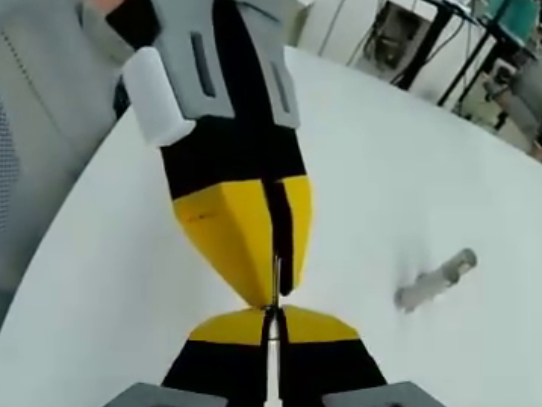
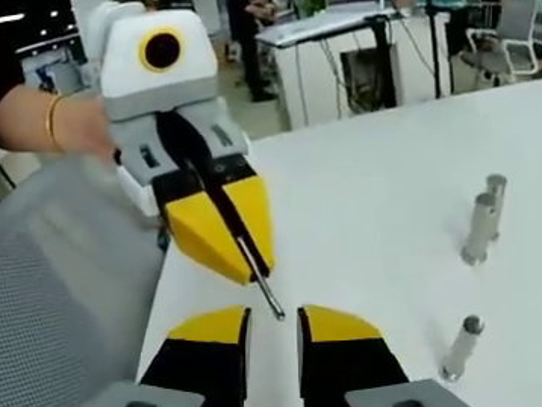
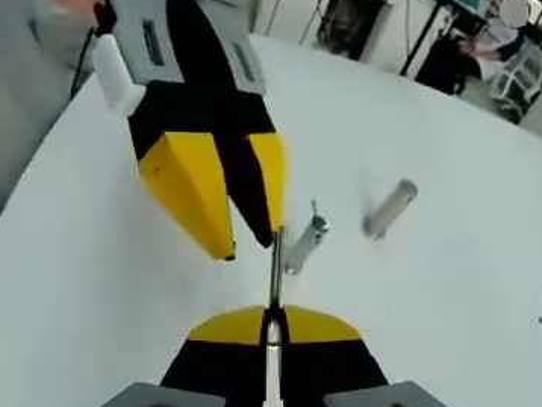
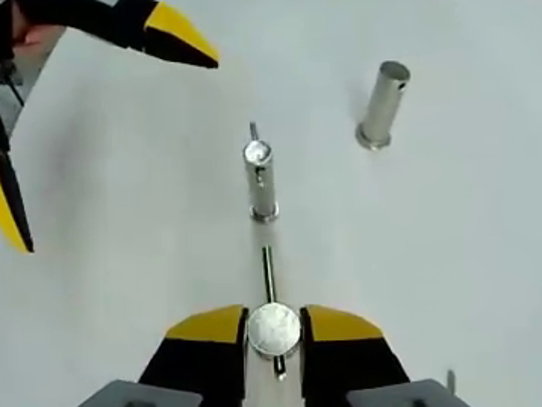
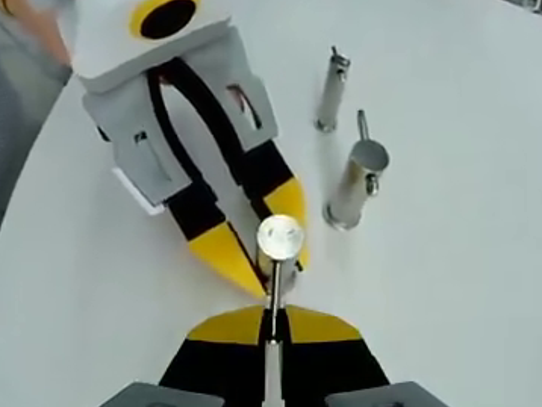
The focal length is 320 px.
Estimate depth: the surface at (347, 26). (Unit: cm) Looks like 31.4 cm.
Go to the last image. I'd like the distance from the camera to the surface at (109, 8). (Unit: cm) Somewhere near 7.6 cm.
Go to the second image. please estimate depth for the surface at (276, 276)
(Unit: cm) The surface at (276, 276) sits about 29.7 cm away.
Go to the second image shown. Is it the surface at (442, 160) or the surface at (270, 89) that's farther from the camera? The surface at (270, 89) sits farther back.
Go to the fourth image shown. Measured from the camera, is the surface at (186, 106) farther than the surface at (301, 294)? yes
